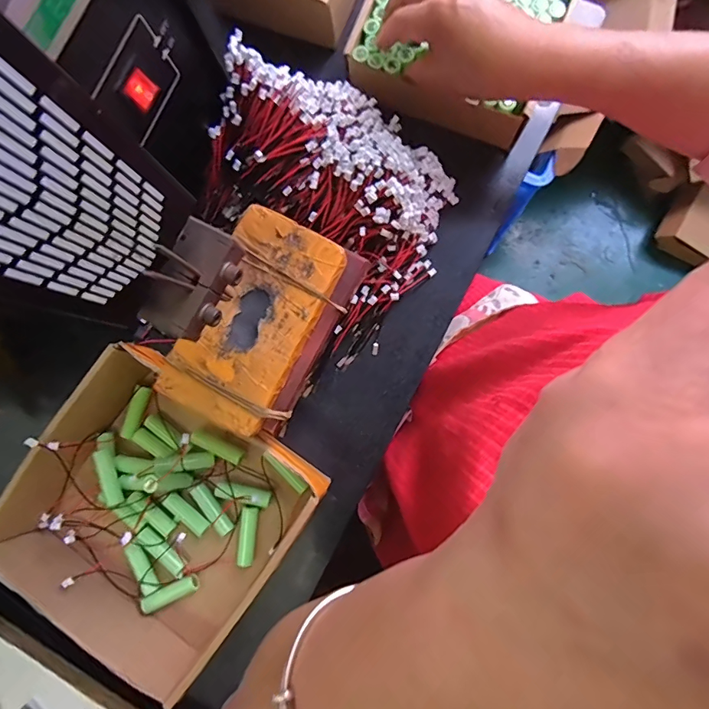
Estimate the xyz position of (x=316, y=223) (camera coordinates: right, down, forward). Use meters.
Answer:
(-0.032, -0.109, 0.369)

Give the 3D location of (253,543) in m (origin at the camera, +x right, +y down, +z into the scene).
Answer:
(-0.088, 0.164, 0.386)

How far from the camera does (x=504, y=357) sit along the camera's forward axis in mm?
319

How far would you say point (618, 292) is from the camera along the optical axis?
44.42 inches

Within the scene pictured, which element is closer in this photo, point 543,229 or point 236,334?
point 236,334

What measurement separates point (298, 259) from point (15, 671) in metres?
0.409

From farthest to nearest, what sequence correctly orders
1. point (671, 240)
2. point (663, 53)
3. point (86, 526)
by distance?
1. point (671, 240)
2. point (86, 526)
3. point (663, 53)

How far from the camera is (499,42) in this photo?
0.970 ft

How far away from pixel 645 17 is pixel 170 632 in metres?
1.038

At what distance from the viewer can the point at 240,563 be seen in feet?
1.248

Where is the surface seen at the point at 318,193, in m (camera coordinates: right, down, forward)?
(-0.030, -0.132, 0.362)

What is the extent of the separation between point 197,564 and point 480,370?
300 millimetres

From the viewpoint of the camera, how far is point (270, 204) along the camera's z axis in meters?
0.374

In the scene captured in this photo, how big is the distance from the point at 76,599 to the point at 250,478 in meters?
0.163

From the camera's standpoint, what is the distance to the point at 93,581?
1.251 ft

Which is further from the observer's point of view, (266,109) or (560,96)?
(266,109)

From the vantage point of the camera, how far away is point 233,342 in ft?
1.016

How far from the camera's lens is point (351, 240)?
0.373 m

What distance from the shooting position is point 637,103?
0.297 m

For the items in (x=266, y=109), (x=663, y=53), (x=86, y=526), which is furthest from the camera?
(x=86, y=526)

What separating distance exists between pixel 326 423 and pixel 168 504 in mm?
154

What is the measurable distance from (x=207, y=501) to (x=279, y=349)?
17.7 centimetres

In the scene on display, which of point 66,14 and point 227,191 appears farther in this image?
point 227,191
